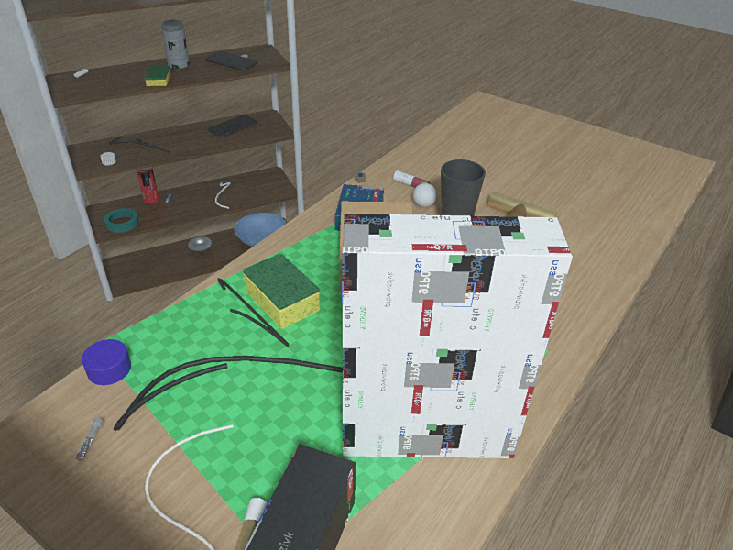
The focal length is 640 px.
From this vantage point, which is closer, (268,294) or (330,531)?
(330,531)

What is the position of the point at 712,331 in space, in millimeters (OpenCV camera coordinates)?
(1150, 187, 2142)

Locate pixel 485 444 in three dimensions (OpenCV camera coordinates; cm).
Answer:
(12.7, 18.1, 69.0)

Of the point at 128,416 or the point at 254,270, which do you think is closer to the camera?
the point at 128,416

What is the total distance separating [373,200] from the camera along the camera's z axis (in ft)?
3.416

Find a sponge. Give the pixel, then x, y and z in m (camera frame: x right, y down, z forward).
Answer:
(281,290), at (-0.112, 0.020, 0.851)

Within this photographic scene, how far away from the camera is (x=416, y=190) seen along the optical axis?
41.93 inches

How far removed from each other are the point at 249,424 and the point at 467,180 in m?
0.515

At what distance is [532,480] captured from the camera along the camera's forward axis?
169.5cm

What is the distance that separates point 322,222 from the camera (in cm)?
104.5

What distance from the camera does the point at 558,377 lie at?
801mm

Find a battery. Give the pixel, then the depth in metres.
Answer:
(409, 179), 1.123 metres

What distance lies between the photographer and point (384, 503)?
0.664 meters

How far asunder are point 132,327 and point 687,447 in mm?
1575

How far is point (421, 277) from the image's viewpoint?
540mm

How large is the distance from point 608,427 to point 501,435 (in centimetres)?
130.1

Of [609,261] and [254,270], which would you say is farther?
[609,261]

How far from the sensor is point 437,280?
0.543 metres

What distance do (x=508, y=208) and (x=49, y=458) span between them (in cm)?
74.7
